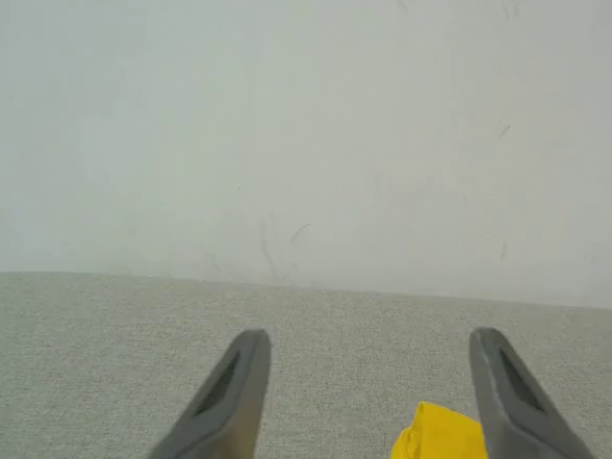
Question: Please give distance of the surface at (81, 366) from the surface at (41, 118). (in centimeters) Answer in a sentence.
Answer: Between the surface at (81, 366) and the surface at (41, 118), the distance is 32.5 centimeters.

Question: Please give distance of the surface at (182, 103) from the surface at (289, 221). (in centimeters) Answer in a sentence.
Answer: Between the surface at (182, 103) and the surface at (289, 221), the distance is 15.8 centimeters.

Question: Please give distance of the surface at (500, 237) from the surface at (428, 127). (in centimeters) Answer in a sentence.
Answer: Between the surface at (500, 237) and the surface at (428, 127), the distance is 15.3 centimeters.

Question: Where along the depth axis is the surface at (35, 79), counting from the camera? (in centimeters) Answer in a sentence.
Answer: From where the picture was taken, the surface at (35, 79) is about 54.1 centimeters away.

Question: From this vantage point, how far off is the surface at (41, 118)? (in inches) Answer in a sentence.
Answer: In this image, the depth of the surface at (41, 118) is roughly 22.1 inches.

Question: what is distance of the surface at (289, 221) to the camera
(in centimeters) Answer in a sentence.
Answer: The camera sees the surface at (289, 221) at a depth of 58.1 centimeters.

